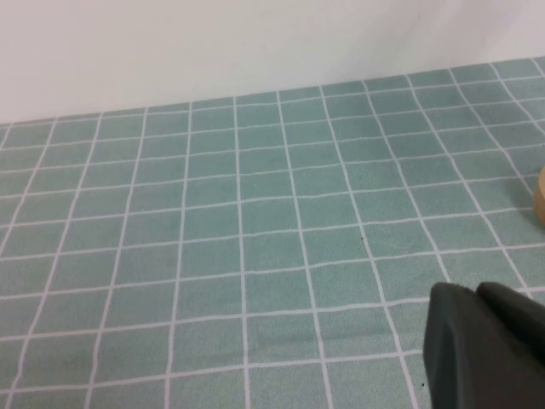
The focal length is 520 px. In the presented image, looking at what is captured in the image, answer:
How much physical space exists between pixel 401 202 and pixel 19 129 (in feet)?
1.408

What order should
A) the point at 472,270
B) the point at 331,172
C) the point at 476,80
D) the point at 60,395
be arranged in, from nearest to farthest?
the point at 60,395
the point at 472,270
the point at 331,172
the point at 476,80

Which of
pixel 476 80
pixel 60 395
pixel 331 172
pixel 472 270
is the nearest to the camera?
pixel 60 395

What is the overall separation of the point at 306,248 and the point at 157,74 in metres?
0.280

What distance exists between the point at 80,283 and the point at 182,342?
0.105 meters

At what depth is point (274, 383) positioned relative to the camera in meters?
0.329

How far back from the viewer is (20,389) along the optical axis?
33.7 cm

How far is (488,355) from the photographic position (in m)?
0.081

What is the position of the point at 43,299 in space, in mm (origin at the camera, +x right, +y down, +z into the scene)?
(-175, 68, 394)

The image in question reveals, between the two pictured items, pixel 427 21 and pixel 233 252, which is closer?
pixel 233 252

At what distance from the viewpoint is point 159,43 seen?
0.542 meters

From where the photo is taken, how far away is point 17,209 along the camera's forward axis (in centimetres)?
48.0

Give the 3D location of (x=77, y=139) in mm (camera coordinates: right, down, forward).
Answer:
(-212, -76, 563)

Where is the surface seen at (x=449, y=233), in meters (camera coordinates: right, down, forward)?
(0.140, 0.019, 0.418)

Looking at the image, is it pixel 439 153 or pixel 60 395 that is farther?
pixel 439 153

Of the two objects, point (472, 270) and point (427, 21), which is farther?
point (427, 21)

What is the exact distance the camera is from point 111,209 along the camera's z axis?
469mm

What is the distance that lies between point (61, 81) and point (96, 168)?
116 mm

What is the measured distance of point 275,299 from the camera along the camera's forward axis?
1.246ft

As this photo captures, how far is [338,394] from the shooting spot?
1.058 feet

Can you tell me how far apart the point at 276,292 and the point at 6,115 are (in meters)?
0.396

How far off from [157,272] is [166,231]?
4.6 centimetres

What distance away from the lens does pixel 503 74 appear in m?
0.592
